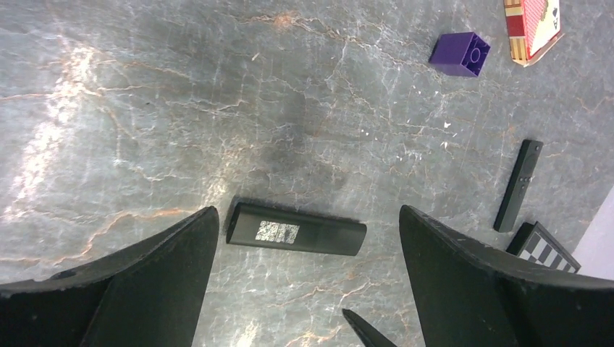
nearest to the jaws — the red-and-white cardboard box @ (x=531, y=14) or the pale grey sticker @ (x=274, y=231)?

That's the pale grey sticker.

Give me the fingertip distance to the purple cube. No need to be exact.

The gap is 25 centimetres.

